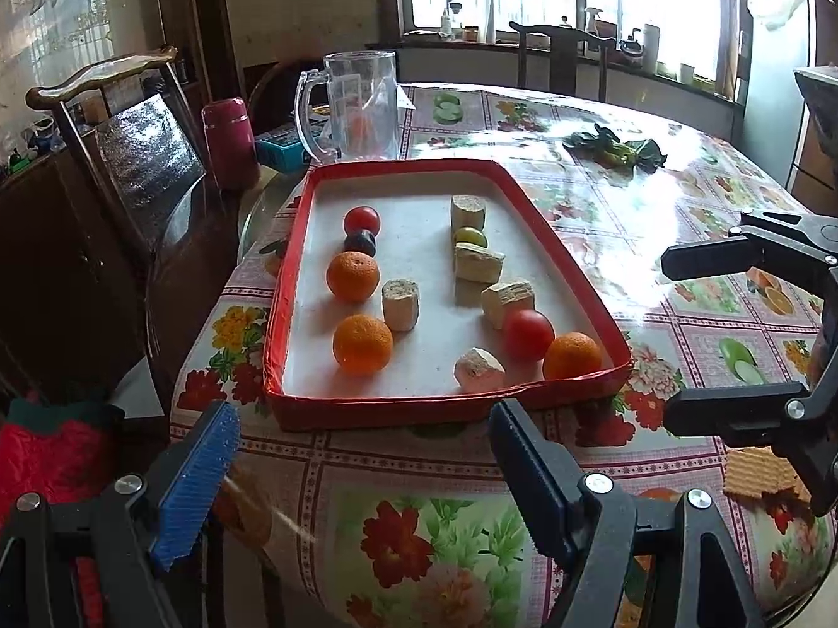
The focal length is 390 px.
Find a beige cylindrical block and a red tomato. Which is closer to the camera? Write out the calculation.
Beige cylindrical block: at (401, 304), depth ≈ 23.9 cm
Red tomato: at (362, 219), depth ≈ 32.3 cm
Comparison: 23.9 < 32.3
Answer: beige cylindrical block
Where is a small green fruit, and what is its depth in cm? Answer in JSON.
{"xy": [471, 235], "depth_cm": 29.8}
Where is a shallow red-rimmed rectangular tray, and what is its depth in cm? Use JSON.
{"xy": [288, 290], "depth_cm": 26.4}
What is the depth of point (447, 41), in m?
1.448
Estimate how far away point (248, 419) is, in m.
0.218
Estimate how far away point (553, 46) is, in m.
1.221
